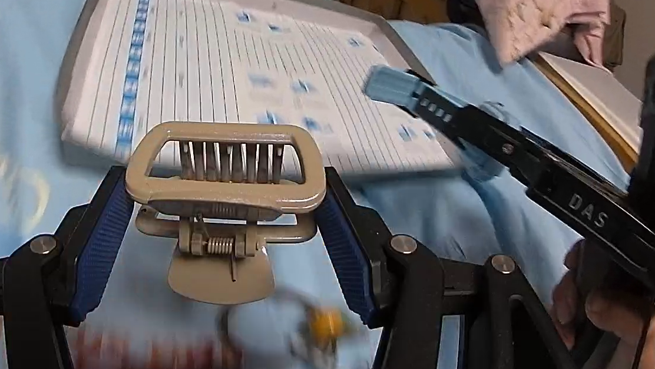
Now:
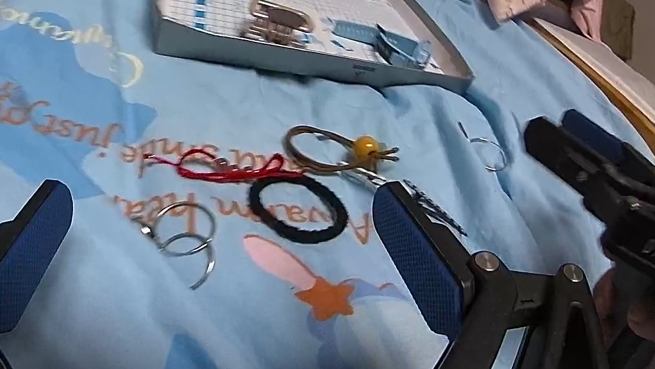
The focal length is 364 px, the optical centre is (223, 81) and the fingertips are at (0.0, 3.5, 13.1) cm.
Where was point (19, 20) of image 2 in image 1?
out of view
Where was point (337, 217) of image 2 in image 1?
out of view
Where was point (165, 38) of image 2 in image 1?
[72, 150]
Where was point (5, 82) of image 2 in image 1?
out of view
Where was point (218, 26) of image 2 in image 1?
[152, 114]
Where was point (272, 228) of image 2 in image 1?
out of view
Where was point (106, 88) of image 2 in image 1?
out of view
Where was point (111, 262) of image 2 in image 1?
out of view
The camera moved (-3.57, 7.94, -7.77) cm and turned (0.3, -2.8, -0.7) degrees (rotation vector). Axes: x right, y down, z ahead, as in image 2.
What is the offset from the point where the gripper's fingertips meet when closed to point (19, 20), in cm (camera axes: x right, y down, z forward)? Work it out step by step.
In image 1: out of view, so can't triangulate
Depth by eye ~ 24.6 cm
Right of the camera ~ -15.7 cm
Down from the camera ~ -4.7 cm
Offset = (right, down, depth) - fingertips = (-15.7, -4.7, 24.6) - (0.0, 3.5, 13.1) = (-15.7, -8.2, 11.5) cm
Would the fingertips close on that exact spot? no
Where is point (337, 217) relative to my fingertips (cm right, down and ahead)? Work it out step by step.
In image 1: out of view, so can't triangulate
Depth by eye ~ 17.7 cm
Right of the camera ~ 6.1 cm
Down from the camera ~ 7.2 cm
Offset = (right, down, depth) - fingertips = (6.1, 7.2, 17.7) - (0.0, 3.5, 13.1) = (6.1, 3.7, 4.6) cm
Would the fingertips close on that exact spot? no
